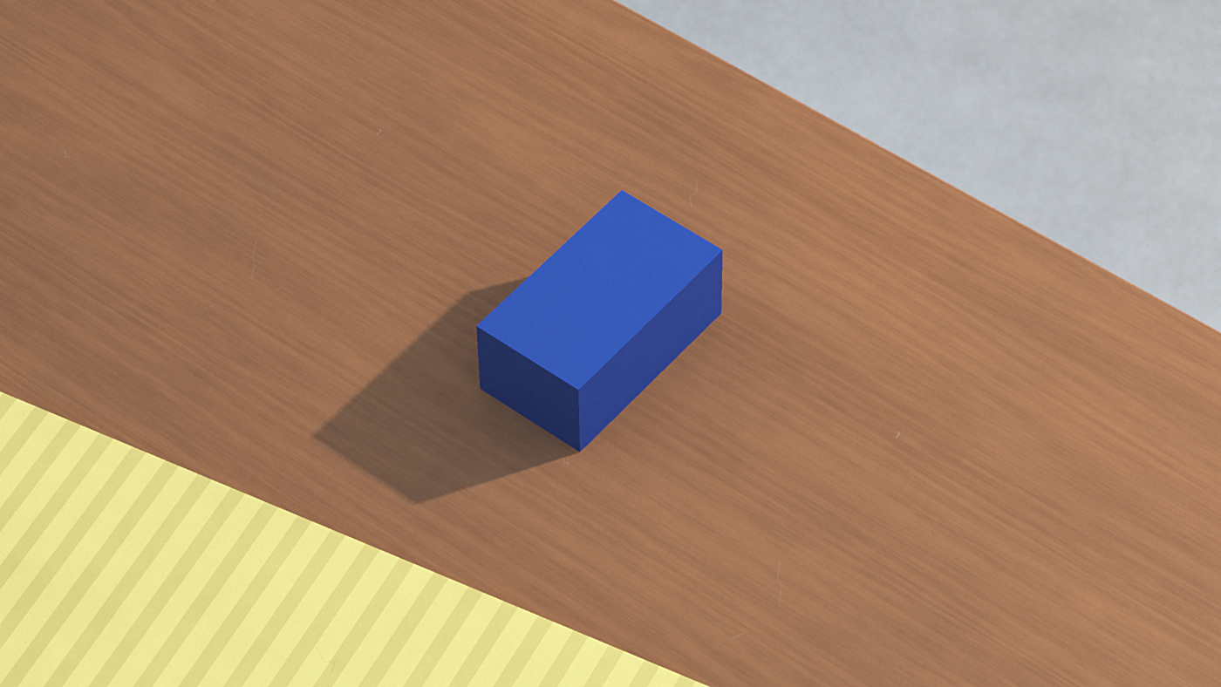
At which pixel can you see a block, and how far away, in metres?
[600, 320], 0.932 metres

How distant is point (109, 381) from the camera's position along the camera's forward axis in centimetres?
95.3

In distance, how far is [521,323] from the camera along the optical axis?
36.66 inches

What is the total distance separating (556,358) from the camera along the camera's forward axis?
0.924 metres

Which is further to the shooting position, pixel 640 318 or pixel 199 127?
pixel 199 127

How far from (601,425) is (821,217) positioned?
0.092 metres

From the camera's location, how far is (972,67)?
79.54 inches

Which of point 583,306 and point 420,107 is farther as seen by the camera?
point 420,107

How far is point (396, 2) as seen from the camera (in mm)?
1038

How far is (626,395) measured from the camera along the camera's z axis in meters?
0.943

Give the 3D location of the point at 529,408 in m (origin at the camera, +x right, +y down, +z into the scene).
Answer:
(-0.020, 0.016, 0.940)

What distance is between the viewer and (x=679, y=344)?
954 millimetres

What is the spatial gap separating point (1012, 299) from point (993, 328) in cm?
1.1

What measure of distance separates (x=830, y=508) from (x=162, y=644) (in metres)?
0.168

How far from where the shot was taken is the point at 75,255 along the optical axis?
98.0 cm

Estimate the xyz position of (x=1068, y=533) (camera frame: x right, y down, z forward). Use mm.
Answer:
(113, 47, 919)

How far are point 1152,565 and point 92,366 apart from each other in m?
0.274
